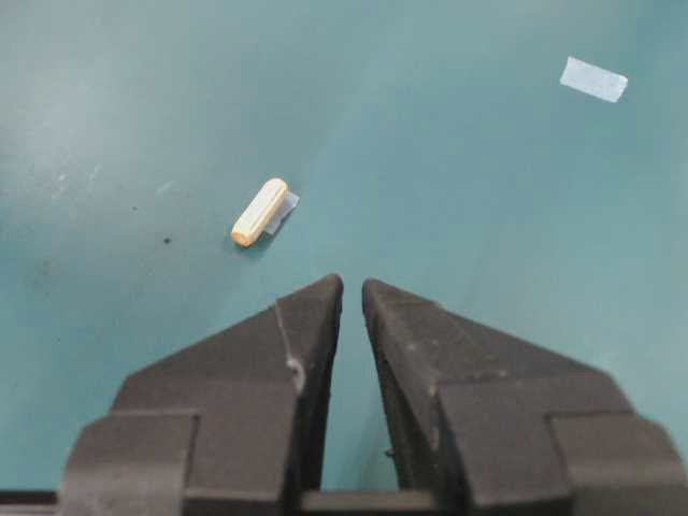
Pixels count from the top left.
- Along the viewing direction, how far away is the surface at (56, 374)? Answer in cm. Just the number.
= 18.0
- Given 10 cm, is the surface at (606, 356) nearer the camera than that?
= No.
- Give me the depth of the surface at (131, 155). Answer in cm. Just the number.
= 21.8
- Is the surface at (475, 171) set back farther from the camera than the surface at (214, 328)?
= Yes.
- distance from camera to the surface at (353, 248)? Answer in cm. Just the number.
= 21.8
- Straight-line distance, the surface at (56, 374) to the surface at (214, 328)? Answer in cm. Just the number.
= 4.2
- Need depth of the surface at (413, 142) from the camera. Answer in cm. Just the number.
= 24.4
